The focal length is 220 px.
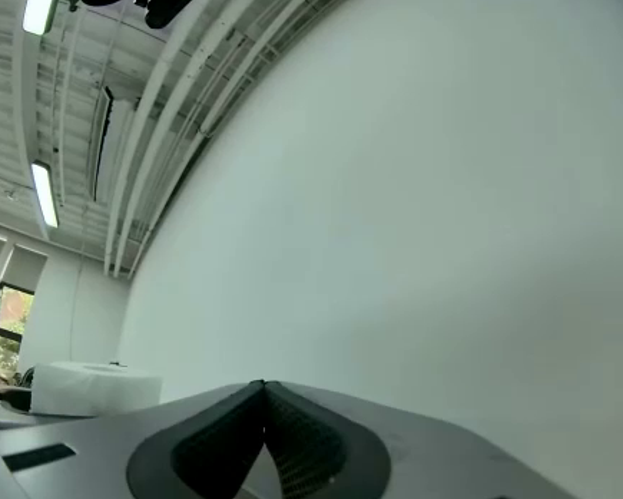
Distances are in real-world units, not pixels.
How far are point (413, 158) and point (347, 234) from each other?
0.13 metres

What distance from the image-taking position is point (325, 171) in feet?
1.22

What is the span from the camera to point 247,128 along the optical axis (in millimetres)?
861

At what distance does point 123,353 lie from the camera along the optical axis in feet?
5.44

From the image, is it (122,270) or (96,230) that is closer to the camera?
(96,230)

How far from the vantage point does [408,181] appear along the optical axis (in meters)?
0.26

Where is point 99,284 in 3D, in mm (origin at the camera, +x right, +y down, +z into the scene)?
(-3703, 556, 2665)

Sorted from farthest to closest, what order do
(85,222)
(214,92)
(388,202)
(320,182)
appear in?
(85,222) > (214,92) > (320,182) > (388,202)

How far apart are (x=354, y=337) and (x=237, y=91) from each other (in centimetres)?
182.1

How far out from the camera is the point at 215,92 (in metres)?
1.28

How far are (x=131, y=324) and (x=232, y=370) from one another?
2.24m

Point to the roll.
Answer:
[95,386]

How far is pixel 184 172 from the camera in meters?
1.76

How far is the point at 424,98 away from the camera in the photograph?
11.09 inches

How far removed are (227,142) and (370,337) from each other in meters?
1.17

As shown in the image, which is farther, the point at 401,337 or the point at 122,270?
the point at 122,270

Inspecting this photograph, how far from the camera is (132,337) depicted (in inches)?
55.77

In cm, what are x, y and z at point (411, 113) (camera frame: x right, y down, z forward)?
(15.0, -19.4, 28.9)
